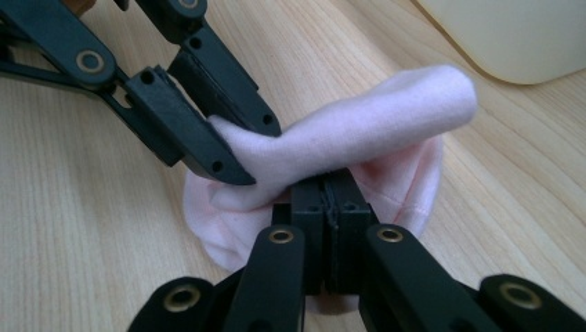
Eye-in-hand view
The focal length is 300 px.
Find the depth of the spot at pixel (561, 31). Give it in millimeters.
121 millimeters

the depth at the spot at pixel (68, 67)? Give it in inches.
2.5 inches

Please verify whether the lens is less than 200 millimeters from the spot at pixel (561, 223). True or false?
true

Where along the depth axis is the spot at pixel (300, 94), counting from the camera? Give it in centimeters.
14.7 centimeters

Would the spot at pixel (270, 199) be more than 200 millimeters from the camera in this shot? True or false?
false

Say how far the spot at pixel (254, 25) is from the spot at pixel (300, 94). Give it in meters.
0.057 meters

